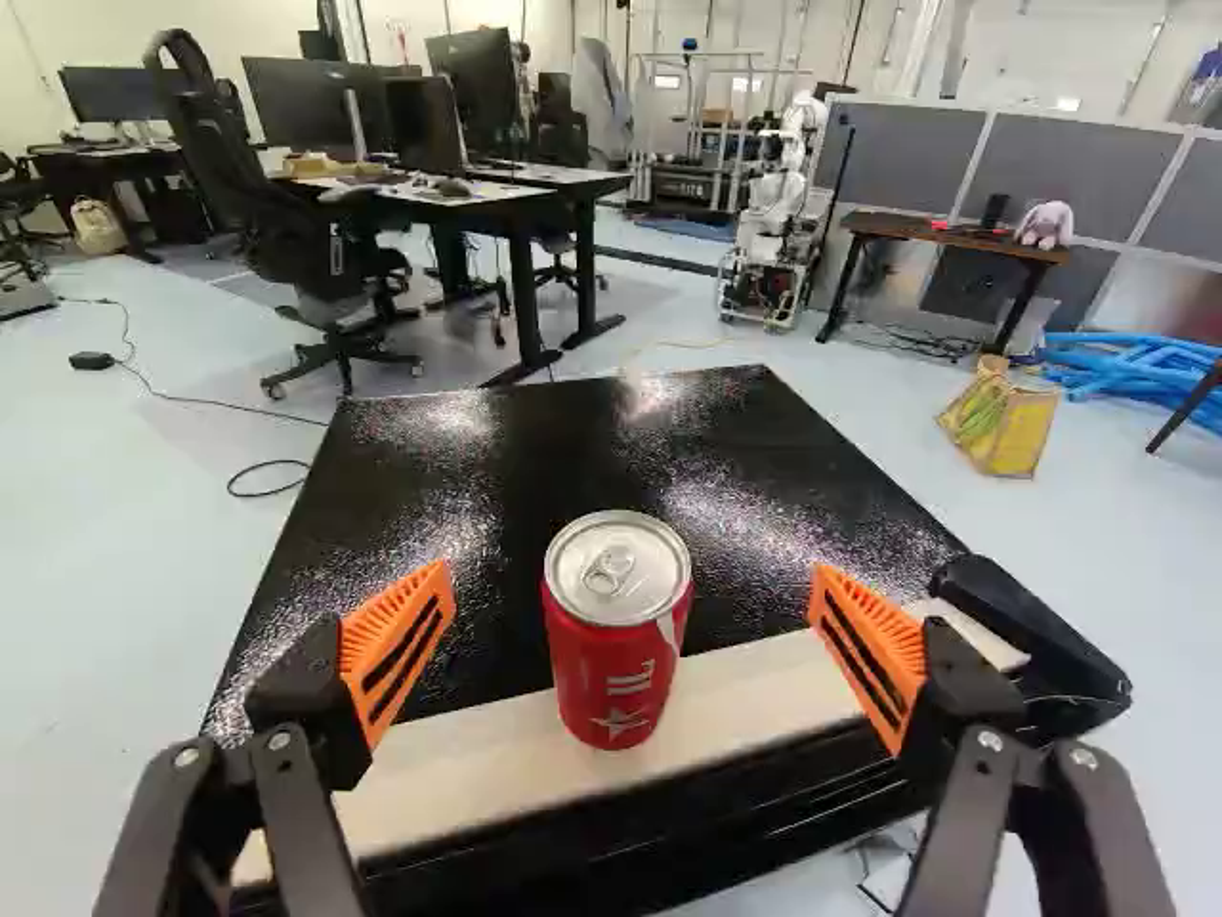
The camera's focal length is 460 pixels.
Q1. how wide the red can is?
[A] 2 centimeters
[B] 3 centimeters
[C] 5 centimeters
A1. C

